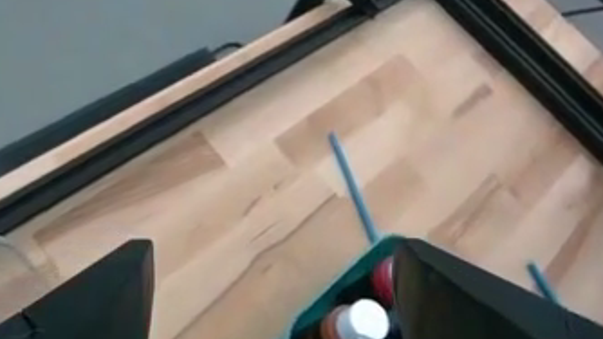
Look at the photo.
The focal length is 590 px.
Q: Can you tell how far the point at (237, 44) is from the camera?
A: 1.759 m
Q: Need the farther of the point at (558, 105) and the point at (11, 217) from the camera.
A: the point at (558, 105)
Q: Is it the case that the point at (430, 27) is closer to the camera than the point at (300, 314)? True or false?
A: false
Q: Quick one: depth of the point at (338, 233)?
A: 0.531 m
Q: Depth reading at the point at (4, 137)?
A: 1.314 m
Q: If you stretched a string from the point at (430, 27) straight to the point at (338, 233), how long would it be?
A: 0.324 m
